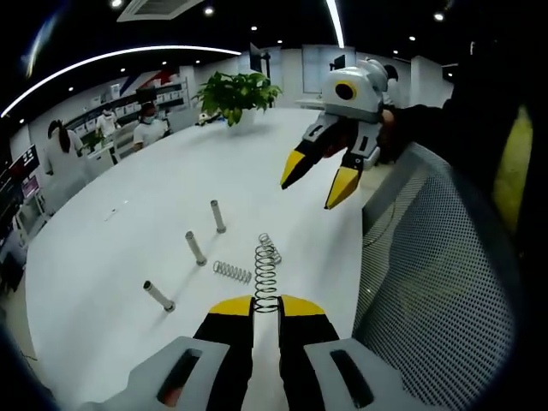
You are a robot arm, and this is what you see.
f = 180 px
A straight line from the pins located at (195, 247) to the point at (277, 71) would be 590.9 centimeters long.
The point at (256, 145) and the point at (218, 265) are 52.4 centimeters apart.
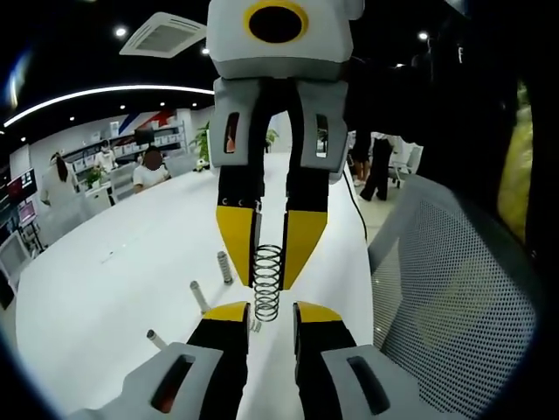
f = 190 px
A straight line from the point at (169, 137) to the spring located at (266, 280) would be 646.1 centimeters long.
The point at (124, 157) and the point at (314, 262) are 522.9 centimeters apart.
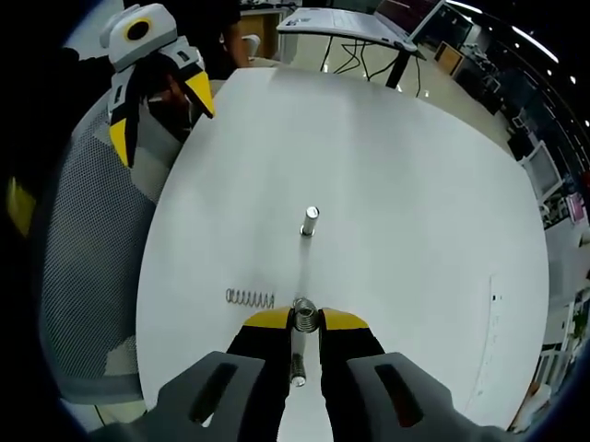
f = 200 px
A straight line from the held spring located at (304, 316) to the point at (422, 273) would be 19.5 centimeters long.
The point at (441, 223) and the point at (197, 190) are 36.2 centimeters apart.
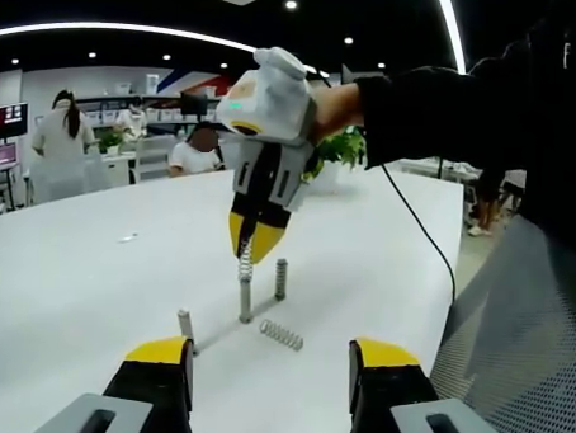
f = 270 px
A straight line from the point at (190, 80) to the fitted spring located at (281, 278) would be 620.2 centimeters long.
The point at (321, 302) and the point at (425, 309) are 15.3 centimeters apart.
